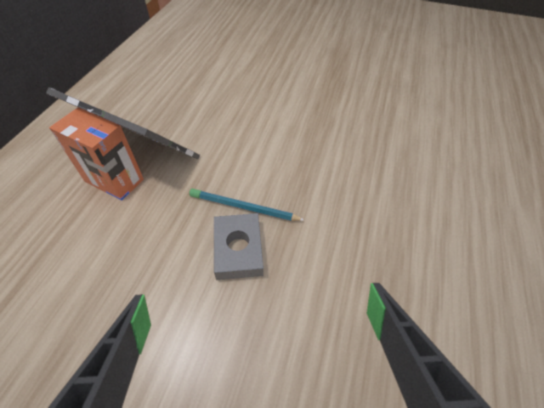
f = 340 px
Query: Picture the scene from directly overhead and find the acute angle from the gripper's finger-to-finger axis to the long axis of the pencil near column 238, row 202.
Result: 19°.
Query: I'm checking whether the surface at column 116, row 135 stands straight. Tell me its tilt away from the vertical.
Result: 1°.
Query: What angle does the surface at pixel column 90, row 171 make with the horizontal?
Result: 90°.
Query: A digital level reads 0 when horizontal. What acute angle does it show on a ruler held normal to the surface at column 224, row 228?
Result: 90°.
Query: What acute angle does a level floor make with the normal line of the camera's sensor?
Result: 53°.
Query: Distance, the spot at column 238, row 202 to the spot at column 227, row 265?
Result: 3 inches.
